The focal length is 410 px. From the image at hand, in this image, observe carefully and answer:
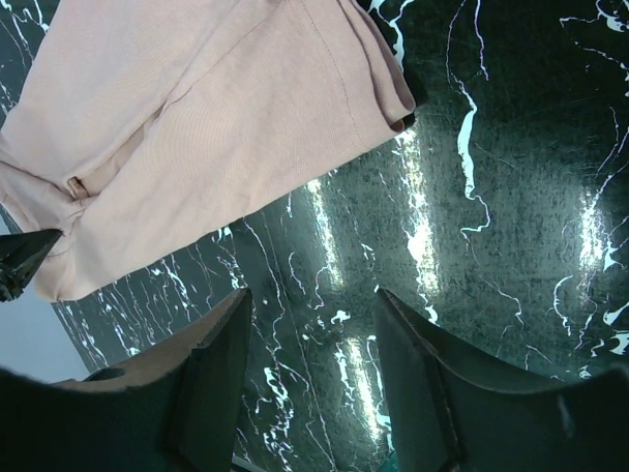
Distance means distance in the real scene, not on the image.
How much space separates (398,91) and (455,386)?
0.588ft

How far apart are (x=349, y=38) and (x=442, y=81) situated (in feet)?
0.178

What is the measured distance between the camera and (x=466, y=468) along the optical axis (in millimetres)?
65

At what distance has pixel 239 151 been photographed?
0.959 feet

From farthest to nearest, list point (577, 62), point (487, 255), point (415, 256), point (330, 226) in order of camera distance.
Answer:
point (330, 226) > point (415, 256) > point (487, 255) > point (577, 62)

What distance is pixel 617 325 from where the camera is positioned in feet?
0.701

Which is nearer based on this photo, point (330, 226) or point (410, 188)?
point (410, 188)

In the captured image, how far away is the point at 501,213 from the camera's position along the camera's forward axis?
0.222m

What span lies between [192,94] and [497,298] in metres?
0.244

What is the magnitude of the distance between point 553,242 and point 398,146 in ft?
0.326

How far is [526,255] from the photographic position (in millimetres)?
224

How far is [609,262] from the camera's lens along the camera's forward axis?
0.203 meters

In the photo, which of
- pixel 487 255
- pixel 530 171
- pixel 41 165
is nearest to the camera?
pixel 530 171

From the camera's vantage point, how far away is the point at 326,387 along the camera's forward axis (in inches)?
15.01

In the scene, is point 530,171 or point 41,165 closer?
point 530,171

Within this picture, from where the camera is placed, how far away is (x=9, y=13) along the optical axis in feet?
1.305

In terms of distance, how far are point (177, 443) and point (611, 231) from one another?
216 mm

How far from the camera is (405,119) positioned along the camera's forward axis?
0.753 ft

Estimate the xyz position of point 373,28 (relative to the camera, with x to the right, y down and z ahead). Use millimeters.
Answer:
(31, -108, 212)

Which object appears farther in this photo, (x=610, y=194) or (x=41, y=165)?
(x=41, y=165)

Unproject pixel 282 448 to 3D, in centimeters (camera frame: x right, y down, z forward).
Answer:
(-3.8, 25.8, 48.5)

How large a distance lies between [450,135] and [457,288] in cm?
9.8

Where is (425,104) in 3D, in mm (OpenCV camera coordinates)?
(60, -71, 219)
